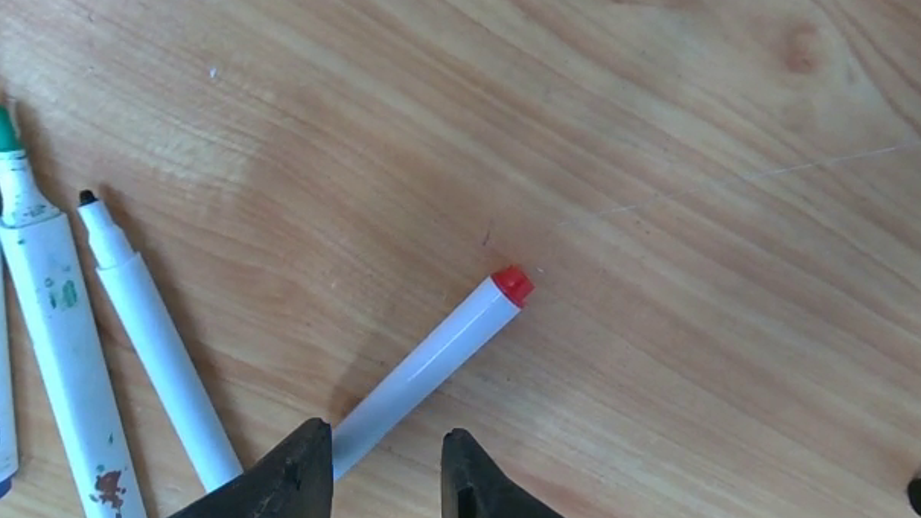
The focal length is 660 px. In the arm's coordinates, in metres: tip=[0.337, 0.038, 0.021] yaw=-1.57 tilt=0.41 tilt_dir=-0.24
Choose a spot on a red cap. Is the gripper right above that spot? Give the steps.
Red cap: pixel (513, 284)
Going straight down, the gripper lands at: (383, 423)
Offset right in the image: about 0.029 m
Offset up in the image: about 0.034 m
Image right, in the arm's axes = (cos(yaw), sin(yaw)) = (cos(-1.57), sin(-1.57)) = (0.001, -1.000)
Image up, in the arm's axes = (-sin(yaw), cos(yaw)) = (1.000, 0.001)
Move = offset right * image right + offset up * image up = 0.029 * (0.001, -1.000) + 0.034 * (1.000, 0.001) = (0.034, -0.029) m
Target = tip + move = (0.337, 0.038) + (0.034, -0.029) = (0.371, 0.009) m
Length of the move = sqrt(0.034^2 + (-0.029)^2) = 0.045 m
Lined up (within 0.02 m)? 0.045 >= 0.02, so no
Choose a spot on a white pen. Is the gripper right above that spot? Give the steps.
White pen: pixel (38, 246)
Going straight down, the gripper lands at: (383, 423)
Offset right in the image: about -0.064 m
Offset up in the image: about 0.048 m
Image right, in the arm's axes = (cos(yaw), sin(yaw)) = (cos(-1.57), sin(-1.57)) = (0.001, -1.000)
Image up, in the arm's axes = (-sin(yaw), cos(yaw)) = (1.000, 0.001)
Move = offset right * image right + offset up * image up = -0.064 * (0.001, -1.000) + 0.048 * (1.000, 0.001) = (0.048, 0.064) m
Target = tip + move = (0.337, 0.038) + (0.048, 0.064) = (0.385, 0.102) m
Length of the move = sqrt(0.048^2 + 0.064^2) = 0.080 m
Lined up (within 0.02 m)? 0.080 >= 0.02, so no
